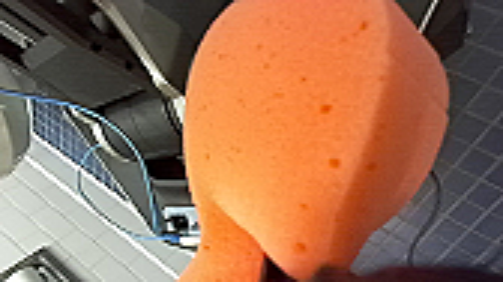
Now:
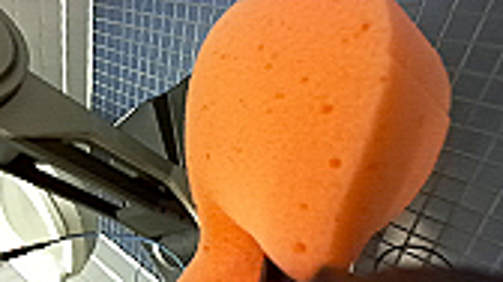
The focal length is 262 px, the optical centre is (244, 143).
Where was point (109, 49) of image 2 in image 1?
out of view
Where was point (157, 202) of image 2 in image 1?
[86, 37]
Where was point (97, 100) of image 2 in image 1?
out of view
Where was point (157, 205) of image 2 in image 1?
[85, 40]
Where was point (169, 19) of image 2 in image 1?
out of view
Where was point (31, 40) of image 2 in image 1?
out of view
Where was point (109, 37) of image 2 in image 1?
out of view
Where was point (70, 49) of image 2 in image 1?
out of view
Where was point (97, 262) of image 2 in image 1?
[45, 174]
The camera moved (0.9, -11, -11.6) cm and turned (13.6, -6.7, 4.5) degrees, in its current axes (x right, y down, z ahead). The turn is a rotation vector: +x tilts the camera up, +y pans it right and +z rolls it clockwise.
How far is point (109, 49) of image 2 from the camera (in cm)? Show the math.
In image 1: out of view, so can't triangulate
Depth by eye ≈ 105.1 cm
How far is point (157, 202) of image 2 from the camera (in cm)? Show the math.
In image 1: (86, 37)
Lens distortion: small
Corrected for the turn = (86, 37) rotated by (-13.6, 6.7, -4.5) degrees = (128, 118)
Parallax in y = 118 - 202 = -84 px
Pixels from centre = 118 - 143 = -25 px
Depth = (focal length × move down - pixels from centre × move ahead) / parallax = (262 × (-11) - (-25) × (-11.6)) / (-84) = (-2882 - 290) / (-84) = -3172 / (-84) = 37.8 cm
